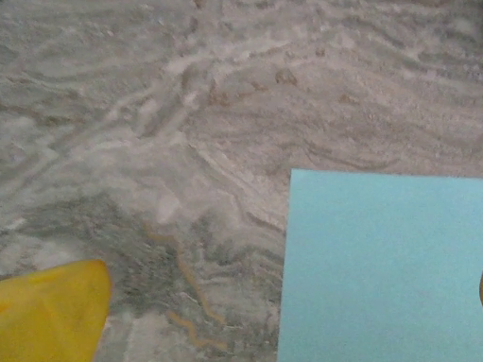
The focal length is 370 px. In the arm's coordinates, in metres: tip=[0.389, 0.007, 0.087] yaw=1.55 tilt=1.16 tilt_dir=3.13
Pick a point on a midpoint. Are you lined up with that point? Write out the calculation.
Midpoint: at (292, 319)
Spot straight below the gripper: (293, 344)
Gap right in the image ≈ 0.000 m
Gap up in the image ≈ 0.009 m
Image right, in the arm's axes = (cos(yaw), sin(yaw)) = (cos(1.55), sin(1.55)) = (0.021, 1.000)
Image up, in the arm's axes = (-sin(yaw), cos(yaw)) = (-1.000, 0.021)
Move = gap right × image right + gap up × image up = 0.000 × (0.021, 1.000) + 0.009 × (-1.000, 0.021) = (-0.009, 0.000) m
New position = tip + move = (0.389, 0.007) + (-0.009, 0.000) = (0.380, 0.007) m
Distance to move = √((-0.009)² + 0.000²) = 0.009 m
Lined up (within 0.02 m)? 0.009 < 0.02, so yes
